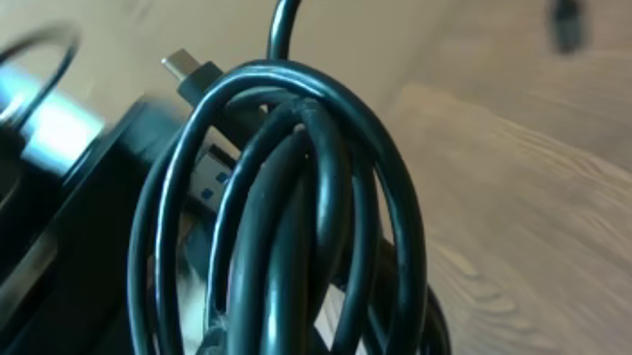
Checking: how far is the surface at [620, 153] from my camera right now, in centimetres? Round it.
56
What's the depth to the surface at [622, 56], in centimetres? Round it.
63
Tell me the distance between the camera and the surface at [462, 40]. (in centimetres) Round it.
94
Let me know the depth of the surface at [401, 27]. (in centimetres) Round it.
101
The surface at [90, 332] or the surface at [494, 257], farther from camera?
surface at [494, 257]
How far away does the surface at [451, 275] sit from the point where this was shot, in centimetres? Round it.
65
